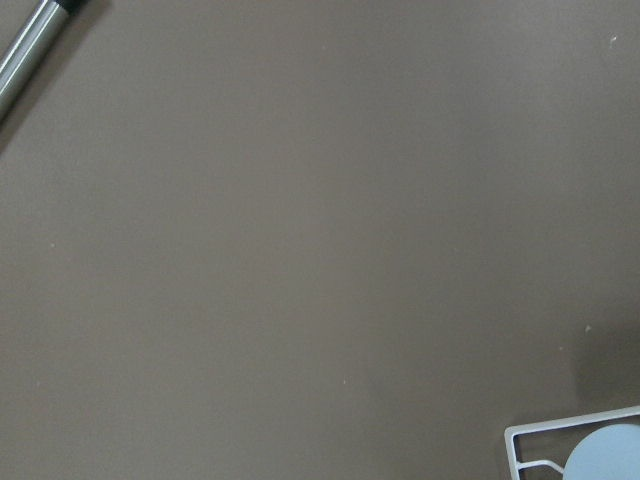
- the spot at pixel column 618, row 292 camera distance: 0.395 metres
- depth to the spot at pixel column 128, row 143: 0.408 metres
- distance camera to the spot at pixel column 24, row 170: 0.406 metres
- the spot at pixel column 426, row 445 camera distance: 0.383 metres
